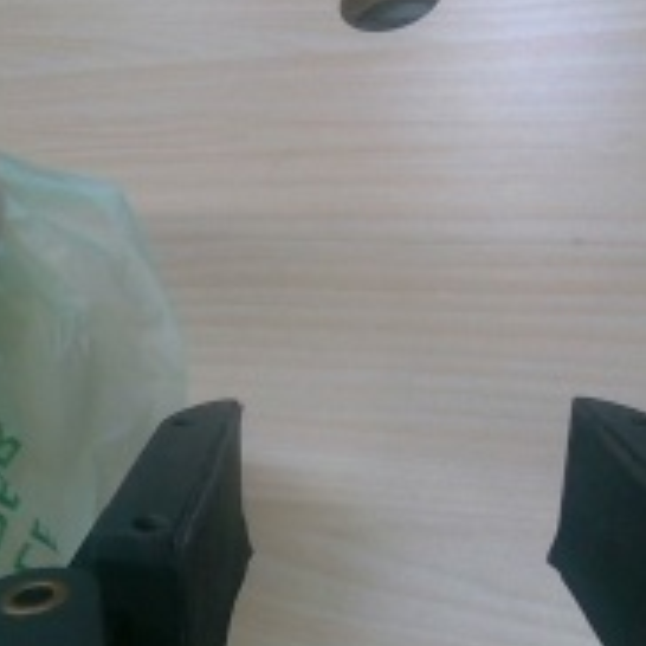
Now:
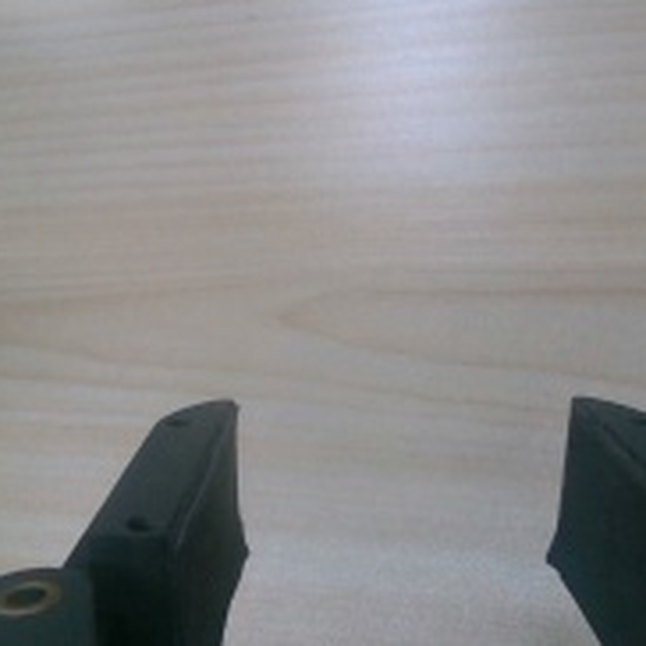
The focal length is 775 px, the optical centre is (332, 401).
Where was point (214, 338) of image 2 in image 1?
hidden
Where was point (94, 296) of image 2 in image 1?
[477, 526]
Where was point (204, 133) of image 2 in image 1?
[550, 366]
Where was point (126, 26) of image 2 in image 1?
[454, 234]
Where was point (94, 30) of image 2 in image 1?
[423, 234]
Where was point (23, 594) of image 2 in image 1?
on the gripper
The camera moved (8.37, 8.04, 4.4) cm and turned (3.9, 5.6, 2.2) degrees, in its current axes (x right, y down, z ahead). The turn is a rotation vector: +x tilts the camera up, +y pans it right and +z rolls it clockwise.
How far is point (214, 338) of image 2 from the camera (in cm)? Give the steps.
In image 1: hidden, so can't triangulate
Depth by eye ≈ 18.1 cm
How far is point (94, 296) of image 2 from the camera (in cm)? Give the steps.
In image 1: (477, 526)
Lens distortion: small
With the camera's turn undone = (477, 526) rotated by (-3.9, -5.6, -2.2) degrees = (407, 574)
Shift in x = 407 − 94 = 313 px
Pixels from centre = 407 − 332 = 75 px
Depth = (focal length × move right − pixels from centre × move ahead) / shift = (775 × 8.37 − 75 × 4.4) / 313 = (6486.75 − 330) / 313 = 6156.75 / 313 = 19.7 cm
